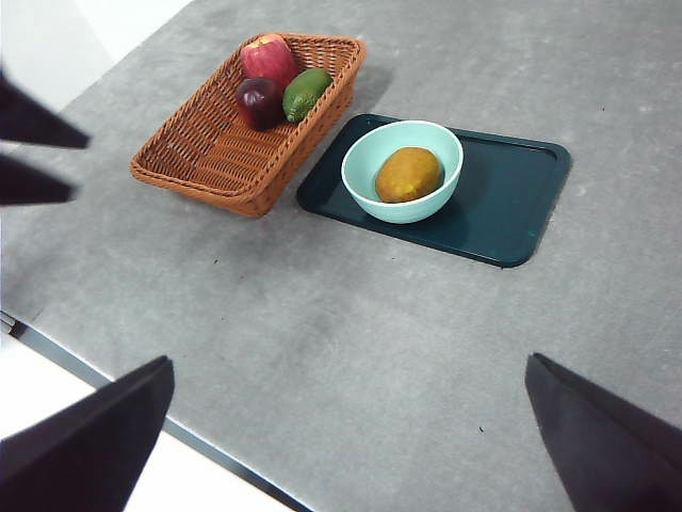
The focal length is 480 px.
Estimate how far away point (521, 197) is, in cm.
48.3
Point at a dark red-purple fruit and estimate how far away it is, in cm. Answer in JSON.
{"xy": [258, 101], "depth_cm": 59.1}
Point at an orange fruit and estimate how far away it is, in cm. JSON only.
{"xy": [407, 174], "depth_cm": 47.8}
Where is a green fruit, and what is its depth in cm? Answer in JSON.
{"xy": [306, 95], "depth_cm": 57.9}
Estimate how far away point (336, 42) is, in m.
0.621
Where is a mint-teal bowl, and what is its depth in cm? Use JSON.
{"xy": [357, 164], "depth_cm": 50.6}
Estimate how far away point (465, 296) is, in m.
0.435
